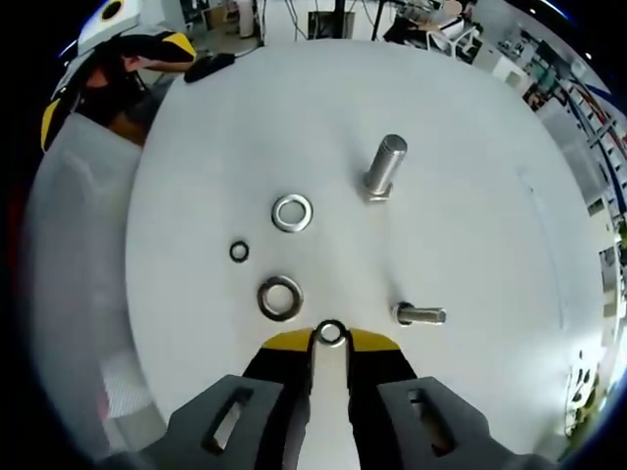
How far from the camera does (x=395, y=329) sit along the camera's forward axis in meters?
0.147

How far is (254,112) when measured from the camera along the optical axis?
215 millimetres

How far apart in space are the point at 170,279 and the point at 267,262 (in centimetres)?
9.8

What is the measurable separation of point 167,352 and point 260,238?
5.71 inches

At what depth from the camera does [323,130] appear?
0.673 ft

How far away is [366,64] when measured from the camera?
0.891 feet

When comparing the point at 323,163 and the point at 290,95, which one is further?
the point at 290,95

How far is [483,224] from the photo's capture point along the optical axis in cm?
18.0

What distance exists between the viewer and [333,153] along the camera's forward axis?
0.195 metres

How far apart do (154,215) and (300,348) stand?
0.206m

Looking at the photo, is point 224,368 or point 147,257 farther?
point 147,257

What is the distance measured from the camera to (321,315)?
150 mm

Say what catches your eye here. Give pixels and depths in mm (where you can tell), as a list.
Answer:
- small bolt (422, 313): 115 mm
- small washer (331, 332)

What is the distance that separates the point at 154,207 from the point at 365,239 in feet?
0.739

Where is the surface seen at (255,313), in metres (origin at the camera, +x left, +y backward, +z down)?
(0.052, -0.148, 0.057)

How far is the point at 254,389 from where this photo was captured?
0.187 ft

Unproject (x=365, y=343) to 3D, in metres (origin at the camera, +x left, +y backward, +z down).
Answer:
(-0.021, -0.089, 0.049)

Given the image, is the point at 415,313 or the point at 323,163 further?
the point at 323,163
